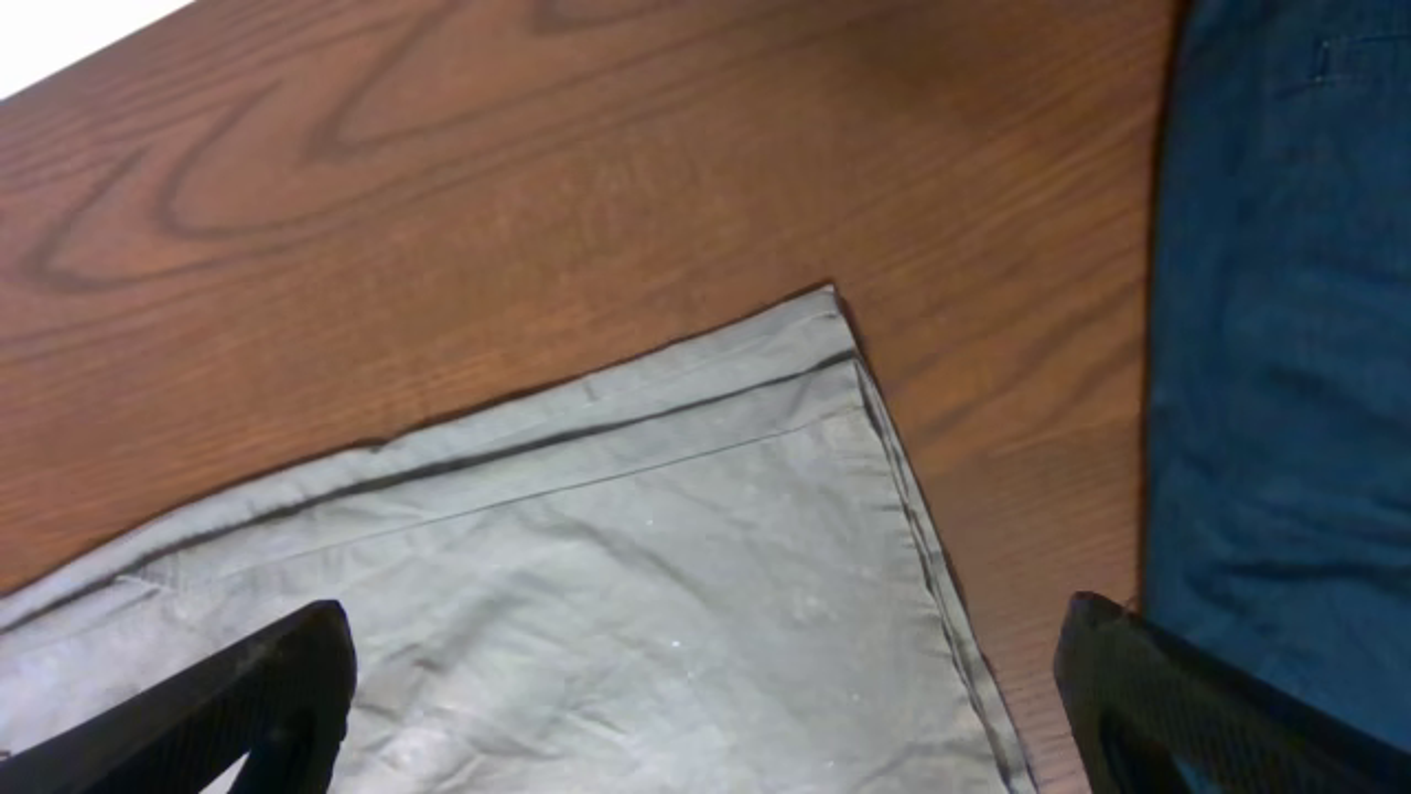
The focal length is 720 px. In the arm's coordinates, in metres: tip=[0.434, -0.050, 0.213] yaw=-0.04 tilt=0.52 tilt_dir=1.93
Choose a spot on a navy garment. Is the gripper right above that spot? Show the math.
Navy garment: at (1275, 565)
Spot straight below the gripper: (811, 497)
Offset right in the picture: about 0.170 m
Offset up in the picture: about -0.020 m
Picture right, in the arm's axes = (cos(yaw), sin(yaw)) = (cos(-0.04), sin(-0.04)) = (0.999, -0.040)
Picture up, in the arm's axes = (-sin(yaw), cos(yaw)) = (0.040, 0.999)
Move = offset right * picture right + offset up * picture up = 0.170 * (0.999, -0.040) + (-0.020) * (0.040, 0.999) = (0.169, -0.027) m
New position = tip + move = (0.434, -0.050) + (0.169, -0.027) = (0.603, -0.077) m
Distance to move = sqrt(0.169^2 + (-0.027)^2) = 0.171 m
Lined up (within 0.02 m)? 0.171 >= 0.02, so no
